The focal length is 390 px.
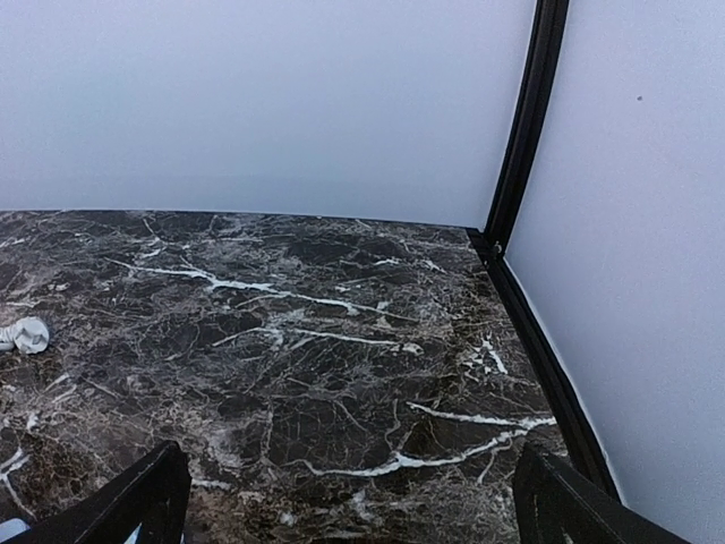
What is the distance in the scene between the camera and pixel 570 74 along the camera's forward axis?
351mm

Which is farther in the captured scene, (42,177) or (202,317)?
(42,177)

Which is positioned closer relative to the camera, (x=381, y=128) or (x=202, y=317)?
(x=202, y=317)

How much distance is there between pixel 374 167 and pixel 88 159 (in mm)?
399

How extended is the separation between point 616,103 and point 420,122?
9.24 inches

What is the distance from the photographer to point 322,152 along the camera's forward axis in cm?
46.6

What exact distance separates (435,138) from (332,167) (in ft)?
0.443

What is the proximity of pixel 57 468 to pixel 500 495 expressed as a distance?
285mm

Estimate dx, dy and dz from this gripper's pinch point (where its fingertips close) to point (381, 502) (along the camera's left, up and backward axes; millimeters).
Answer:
(-17, -82, -107)

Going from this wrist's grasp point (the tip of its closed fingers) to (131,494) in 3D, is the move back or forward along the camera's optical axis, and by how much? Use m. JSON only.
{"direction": "back", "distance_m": 0.029}

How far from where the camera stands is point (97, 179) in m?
0.460

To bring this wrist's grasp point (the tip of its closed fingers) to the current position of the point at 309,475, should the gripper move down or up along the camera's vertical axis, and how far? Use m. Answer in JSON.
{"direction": "down", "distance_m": 0.070}

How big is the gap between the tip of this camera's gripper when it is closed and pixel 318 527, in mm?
129

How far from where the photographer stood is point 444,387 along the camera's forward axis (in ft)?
0.910

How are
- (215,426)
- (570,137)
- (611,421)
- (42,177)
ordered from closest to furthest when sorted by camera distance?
(215,426) < (611,421) < (570,137) < (42,177)

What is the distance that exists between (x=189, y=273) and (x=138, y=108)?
9.55 inches

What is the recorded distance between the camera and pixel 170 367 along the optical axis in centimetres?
26.5

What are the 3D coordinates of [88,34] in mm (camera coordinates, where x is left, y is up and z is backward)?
(332, 300, -347)

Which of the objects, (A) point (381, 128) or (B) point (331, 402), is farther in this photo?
(A) point (381, 128)

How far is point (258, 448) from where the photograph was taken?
22.3cm

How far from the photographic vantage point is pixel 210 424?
0.759ft

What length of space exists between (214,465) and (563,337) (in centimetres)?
35.5

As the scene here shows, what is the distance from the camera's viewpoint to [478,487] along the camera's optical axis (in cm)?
21.0

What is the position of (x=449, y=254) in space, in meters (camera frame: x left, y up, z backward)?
(-0.111, 0.021, -0.434)

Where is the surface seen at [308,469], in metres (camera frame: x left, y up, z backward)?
(0.026, -0.119, -0.215)

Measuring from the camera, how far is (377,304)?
0.352 meters

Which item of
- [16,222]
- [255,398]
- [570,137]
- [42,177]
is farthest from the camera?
[42,177]
